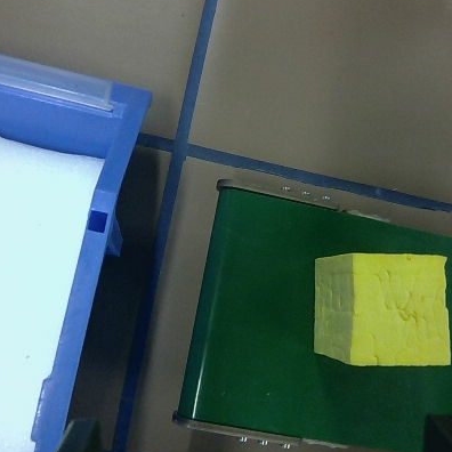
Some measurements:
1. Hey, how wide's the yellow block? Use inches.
3.2 inches
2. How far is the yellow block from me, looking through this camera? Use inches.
11.9 inches
